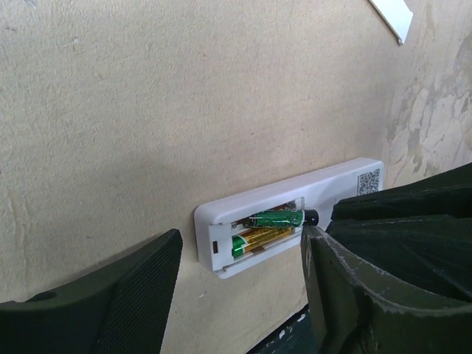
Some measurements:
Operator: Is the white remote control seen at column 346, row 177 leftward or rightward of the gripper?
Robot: right
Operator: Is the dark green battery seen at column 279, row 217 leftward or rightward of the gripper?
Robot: right
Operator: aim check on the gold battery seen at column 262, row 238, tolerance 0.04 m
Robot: yes
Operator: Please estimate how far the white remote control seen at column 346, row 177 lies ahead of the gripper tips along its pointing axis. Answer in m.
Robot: 0.058 m
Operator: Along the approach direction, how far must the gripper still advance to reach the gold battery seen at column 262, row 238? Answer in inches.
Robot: 0.4 in
